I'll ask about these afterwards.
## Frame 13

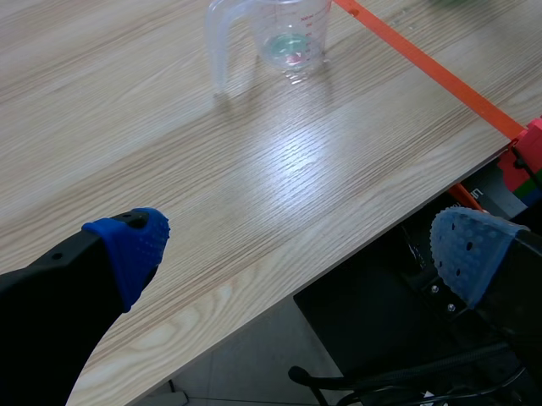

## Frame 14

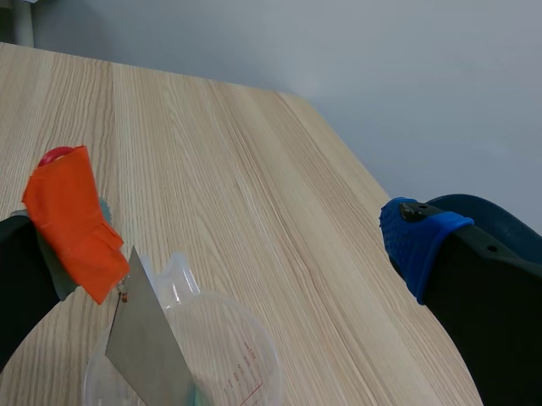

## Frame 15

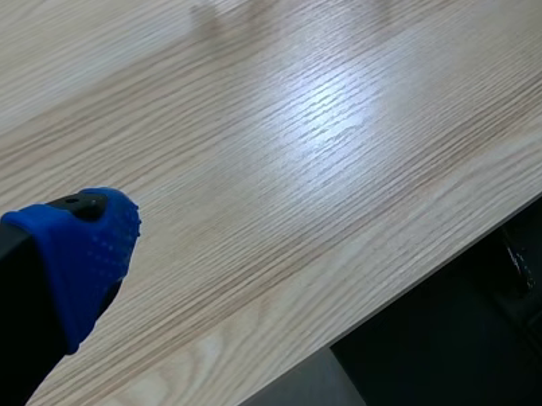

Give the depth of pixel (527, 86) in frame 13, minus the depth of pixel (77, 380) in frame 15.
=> 6.6 cm
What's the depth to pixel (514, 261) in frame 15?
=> 44.4 cm
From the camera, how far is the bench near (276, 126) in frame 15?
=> 29.4 cm
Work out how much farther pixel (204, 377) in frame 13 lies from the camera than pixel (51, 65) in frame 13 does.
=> 46.4 cm
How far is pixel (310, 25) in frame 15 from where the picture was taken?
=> 31.8 cm
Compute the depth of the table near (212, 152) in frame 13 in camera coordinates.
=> 32.0 cm
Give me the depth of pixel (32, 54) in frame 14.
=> 48.8 cm
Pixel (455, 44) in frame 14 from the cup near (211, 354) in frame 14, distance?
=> 65.1 cm
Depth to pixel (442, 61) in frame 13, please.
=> 34.4 cm
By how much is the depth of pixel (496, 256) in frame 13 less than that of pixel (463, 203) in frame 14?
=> 38.5 cm
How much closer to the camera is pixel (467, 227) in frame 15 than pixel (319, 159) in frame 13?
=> 4.6 cm
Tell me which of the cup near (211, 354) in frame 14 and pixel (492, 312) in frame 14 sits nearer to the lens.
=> pixel (492, 312) in frame 14
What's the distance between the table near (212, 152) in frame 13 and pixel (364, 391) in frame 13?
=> 34.6 cm
